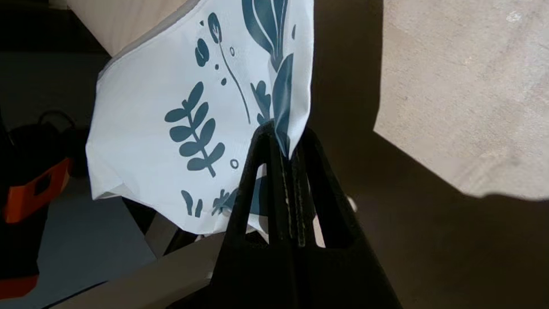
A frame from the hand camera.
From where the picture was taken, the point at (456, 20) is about 115 mm away.
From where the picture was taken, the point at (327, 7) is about 143 mm away.
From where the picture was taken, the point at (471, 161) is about 120 mm away.
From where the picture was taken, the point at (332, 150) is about 153 mm away.
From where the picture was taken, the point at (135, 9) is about 228 mm away.
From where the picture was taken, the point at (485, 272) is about 123 mm away.
